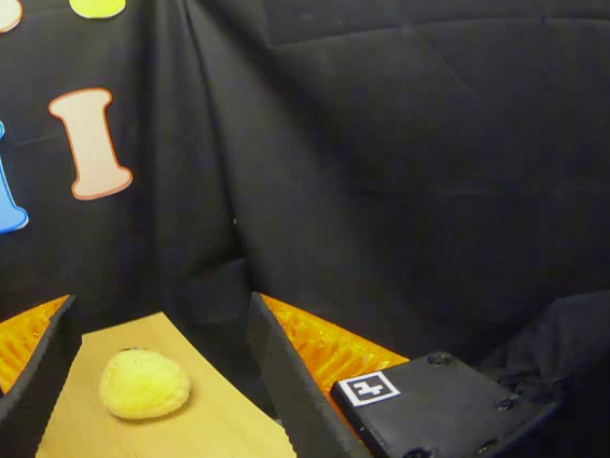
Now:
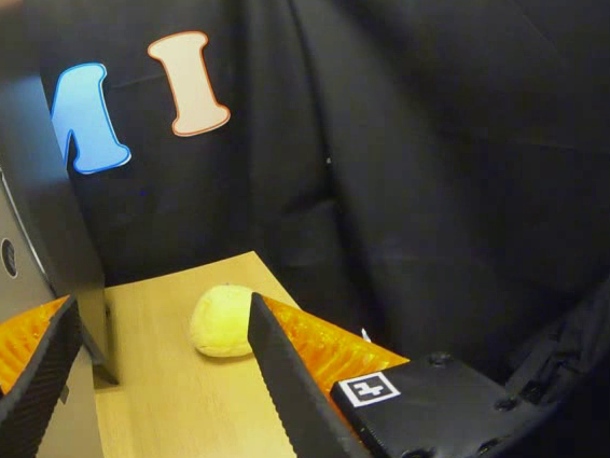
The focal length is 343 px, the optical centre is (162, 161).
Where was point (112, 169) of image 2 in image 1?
[9, 232]
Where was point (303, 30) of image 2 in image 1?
[210, 87]
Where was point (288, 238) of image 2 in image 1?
[197, 297]
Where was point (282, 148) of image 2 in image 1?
[187, 208]
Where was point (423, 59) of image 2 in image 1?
[335, 116]
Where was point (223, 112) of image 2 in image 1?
[125, 175]
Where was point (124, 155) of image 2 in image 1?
[21, 218]
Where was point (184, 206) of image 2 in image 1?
[86, 269]
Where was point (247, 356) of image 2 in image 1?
[166, 415]
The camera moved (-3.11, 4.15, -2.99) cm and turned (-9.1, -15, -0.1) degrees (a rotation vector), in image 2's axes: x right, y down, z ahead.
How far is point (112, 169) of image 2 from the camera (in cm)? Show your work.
In image 1: (9, 232)
Lens distortion: too large to triangulate
Estimated depth ≈ 90.6 cm
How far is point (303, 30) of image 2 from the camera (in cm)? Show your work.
In image 1: (210, 87)
Lens distortion: too large to triangulate
Estimated depth ≈ 78.4 cm
